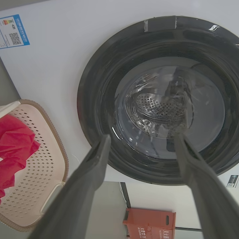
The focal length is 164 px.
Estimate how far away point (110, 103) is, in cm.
45.9
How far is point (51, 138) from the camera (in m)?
0.498
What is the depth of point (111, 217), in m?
1.268
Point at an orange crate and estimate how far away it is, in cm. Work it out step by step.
Location: (148, 224)
Edge pixels: (123, 223), (175, 223)
Size in the image = 175 − 123 = 52 px
Real size ≈ 45.2 cm
Depth = focal length × real size ÷ size in the image = 164 × 45.2 ÷ 52 = 142.6 cm
